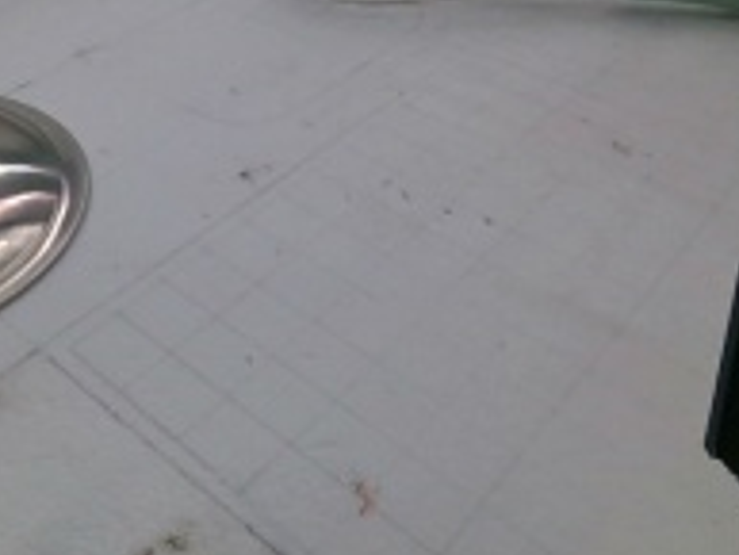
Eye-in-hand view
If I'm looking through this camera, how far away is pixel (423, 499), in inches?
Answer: 8.6 in
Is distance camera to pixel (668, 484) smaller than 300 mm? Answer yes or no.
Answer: yes
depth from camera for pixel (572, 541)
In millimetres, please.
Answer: 217 mm
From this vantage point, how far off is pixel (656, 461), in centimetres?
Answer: 23.7 cm
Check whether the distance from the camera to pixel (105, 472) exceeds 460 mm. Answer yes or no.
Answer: no
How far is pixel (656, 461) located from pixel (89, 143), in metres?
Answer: 0.224 m
